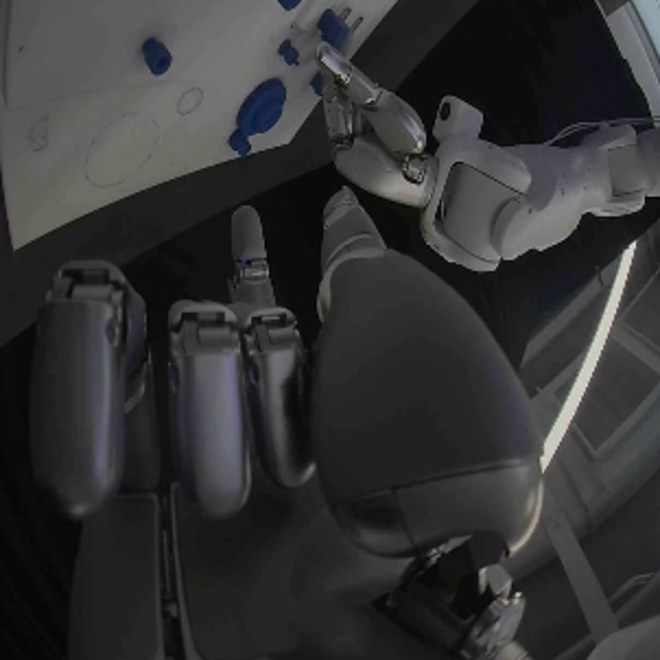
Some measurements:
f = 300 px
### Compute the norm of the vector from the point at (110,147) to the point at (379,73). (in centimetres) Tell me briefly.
Just about 50.1 centimeters.

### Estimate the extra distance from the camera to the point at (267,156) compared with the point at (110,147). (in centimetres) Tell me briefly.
It's 26.9 centimeters deeper.

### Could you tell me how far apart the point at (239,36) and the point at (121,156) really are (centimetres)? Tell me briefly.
I'd say 11.4 centimeters.

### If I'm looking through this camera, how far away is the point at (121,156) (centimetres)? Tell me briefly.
The depth is 17.0 centimeters.

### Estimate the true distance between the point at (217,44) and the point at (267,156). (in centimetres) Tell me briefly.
Roughly 28.8 centimeters in a straight line.

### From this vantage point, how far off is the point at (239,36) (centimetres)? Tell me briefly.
Roughly 15.0 centimeters.

